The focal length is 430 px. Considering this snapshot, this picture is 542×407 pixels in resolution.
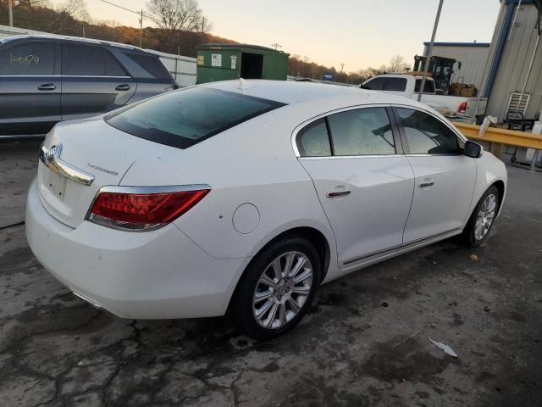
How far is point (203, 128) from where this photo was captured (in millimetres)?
2582

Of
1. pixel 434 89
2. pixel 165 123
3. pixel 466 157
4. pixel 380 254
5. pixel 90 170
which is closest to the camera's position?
pixel 90 170

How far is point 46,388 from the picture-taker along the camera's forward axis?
2.20 metres

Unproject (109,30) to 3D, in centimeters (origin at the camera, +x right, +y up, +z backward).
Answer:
(-1965, 2109, -5238)

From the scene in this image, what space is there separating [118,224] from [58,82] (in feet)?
16.3

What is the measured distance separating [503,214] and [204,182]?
5.55 meters

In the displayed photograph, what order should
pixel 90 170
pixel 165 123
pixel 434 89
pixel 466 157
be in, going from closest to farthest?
pixel 90 170 → pixel 165 123 → pixel 466 157 → pixel 434 89

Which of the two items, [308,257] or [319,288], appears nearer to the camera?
[308,257]

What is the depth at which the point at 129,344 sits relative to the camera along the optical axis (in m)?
2.61

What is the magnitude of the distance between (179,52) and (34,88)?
55302mm

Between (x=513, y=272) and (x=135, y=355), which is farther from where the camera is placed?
(x=513, y=272)

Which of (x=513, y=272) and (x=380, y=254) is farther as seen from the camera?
(x=513, y=272)

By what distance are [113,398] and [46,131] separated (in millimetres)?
5093

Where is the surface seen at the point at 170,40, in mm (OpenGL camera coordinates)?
(-15167, 24638, -65000)

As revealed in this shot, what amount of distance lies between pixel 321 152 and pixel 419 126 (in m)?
1.31

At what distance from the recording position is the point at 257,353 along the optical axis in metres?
2.64

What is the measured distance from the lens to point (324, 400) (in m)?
2.32

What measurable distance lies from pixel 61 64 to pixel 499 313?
6.28 meters

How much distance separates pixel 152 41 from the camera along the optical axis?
59125mm

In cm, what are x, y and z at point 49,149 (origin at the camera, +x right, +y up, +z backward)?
(-137, 33, -266)

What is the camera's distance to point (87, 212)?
2.21 meters

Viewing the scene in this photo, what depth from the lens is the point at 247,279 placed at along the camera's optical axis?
8.04 feet

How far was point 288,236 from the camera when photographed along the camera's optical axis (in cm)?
259
